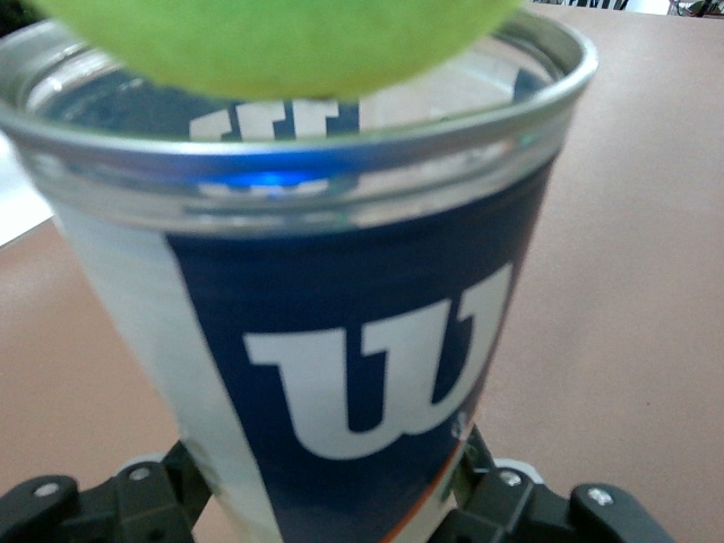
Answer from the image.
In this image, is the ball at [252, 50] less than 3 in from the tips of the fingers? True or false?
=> False
